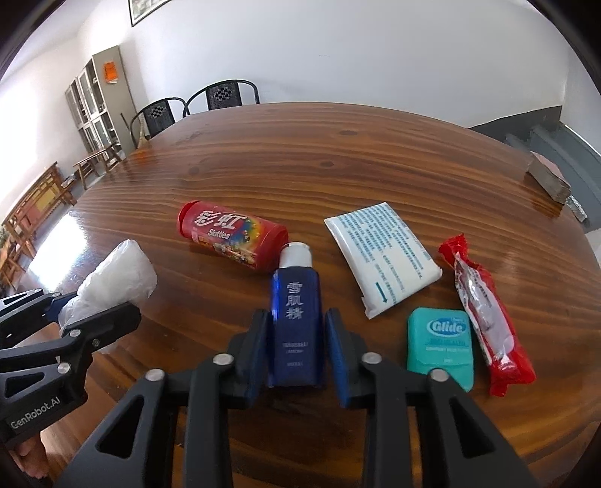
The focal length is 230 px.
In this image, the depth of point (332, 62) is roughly 1.120 m.
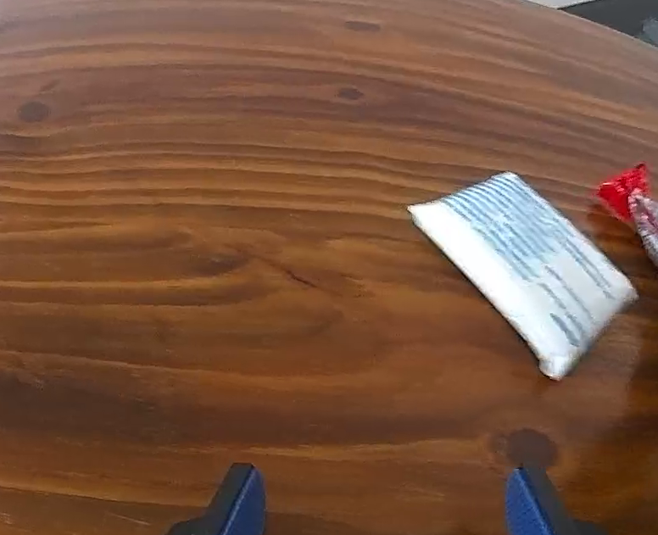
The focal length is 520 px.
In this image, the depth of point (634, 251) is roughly 0.216 m.
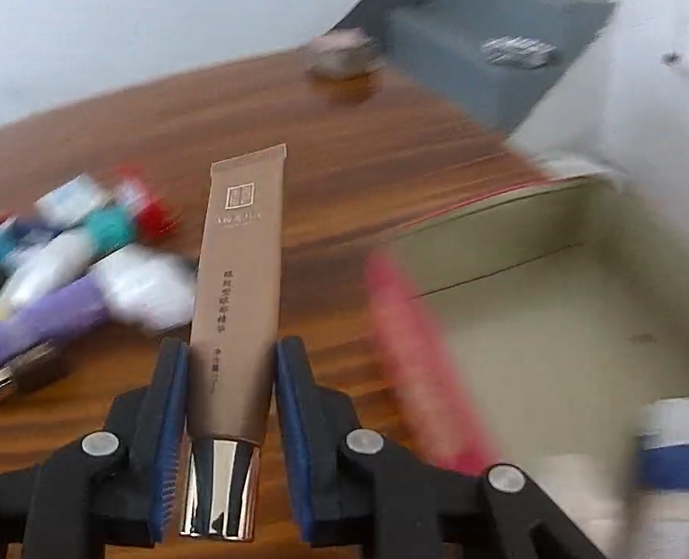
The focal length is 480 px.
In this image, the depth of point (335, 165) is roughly 0.429 m.
